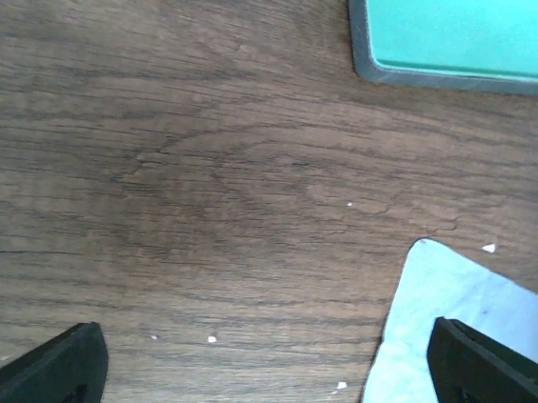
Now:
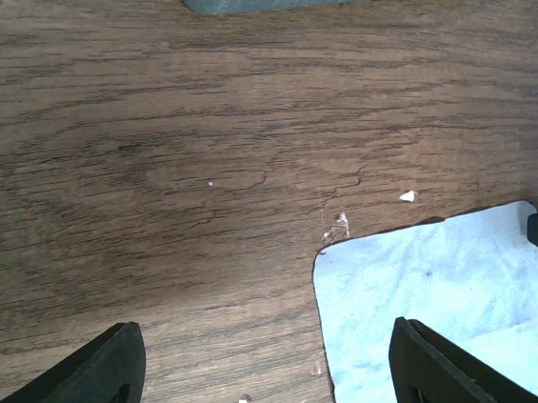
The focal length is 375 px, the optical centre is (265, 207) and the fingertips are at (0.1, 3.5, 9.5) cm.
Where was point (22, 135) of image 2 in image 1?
[232, 140]
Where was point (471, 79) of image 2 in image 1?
out of view
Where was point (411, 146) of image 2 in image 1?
[497, 208]
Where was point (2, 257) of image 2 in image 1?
[201, 225]
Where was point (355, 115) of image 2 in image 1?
[459, 176]
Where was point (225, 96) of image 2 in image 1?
[369, 142]
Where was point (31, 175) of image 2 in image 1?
[232, 170]
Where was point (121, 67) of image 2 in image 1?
[304, 106]
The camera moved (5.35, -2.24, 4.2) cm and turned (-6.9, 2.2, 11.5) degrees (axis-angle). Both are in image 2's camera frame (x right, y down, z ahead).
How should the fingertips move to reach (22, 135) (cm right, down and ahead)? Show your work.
Same point in image 1: (232, 140)
Lens distortion: small
With the camera's turn undone = (232, 140) rotated by (6.9, -2.2, -11.5) degrees = (199, 102)
Shift in x = 199 - 22 = 177 px
Pixels from centre = 199 - 265 = -66 px
Depth = (focal length * move right - pixels from centre * move ahead) / shift = (375 * 5.35 - (-66) * 4.2) / 177 = (2006.25 - (-277.2)) / 177 = 2283.45 / 177 = 12.9 cm
Right of the camera = (x - centre x) * depth / focal length = (22 - 265) * 12.9 / 375 = -8.4 cm
Down from the camera = (y - centre y) * depth / focal length = (135 - 207) * 12.9 / 375 = -2.5 cm
Offset = (right, down, depth) - fingertips = (-8.4, -2.5, 12.9) - (0.1, 3.5, 9.5) = (-8.5, -6.0, 3.4) cm
If I closed now, would that point be between the fingertips? no
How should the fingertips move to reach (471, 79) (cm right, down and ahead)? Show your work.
Same point in image 1: out of view, so can't triangulate
Estimated depth: about 19.1 cm
Right of the camera: about 10.7 cm
Down from the camera: about -6.6 cm
Offset = (right, down, depth) - fingertips = (10.7, -6.6, 19.1) - (0.1, 3.5, 9.5) = (10.6, -10.1, 9.6) cm
If I closed now, would that point be between the fingertips? no
